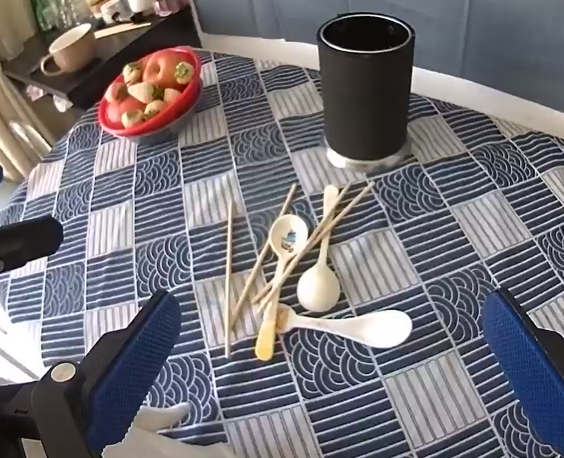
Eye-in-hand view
Input: Of the black cylindrical utensil holder @ [366, 86] and the spot at pixel [465, 40], which sits deeper in the scene?
Output: the spot at pixel [465, 40]
Input: The spot at pixel [290, 114] from the spot at pixel [322, 439], distance? Report lengths in cm. No need to be exact. Write numbers in words.
Output: forty-three centimetres
Input: What distance is there between the spot at pixel [73, 232] and the black cylindrical utensil holder @ [366, 86]? Report lengths in cm. No need to be exact. Write numbers in words.
Output: forty-two centimetres
Input: The spot at pixel [155, 38] or the spot at pixel [322, 439]: which one is farther away from the camera?
Output: the spot at pixel [155, 38]
Input: Give me the range from the camera to the spot at pixel [65, 230]. Report lengths in cm. No need to be exact. Write numbers in words.
Output: forty-seven centimetres
Input: Distance between the spot at pixel [538, 11] and the spot at pixel [155, 38] please
Report lengths in cm. No need to be exact. Write numbers in words.
Output: seventy-two centimetres
Input: Is distance camera to the spot at pixel [290, 114] smaller than 70 centimetres?
Output: yes
Input: Estimate depth: the spot at pixel [538, 11]. Report lengths in cm. No need to be exact. Write numbers in words.
Output: thirty-five centimetres
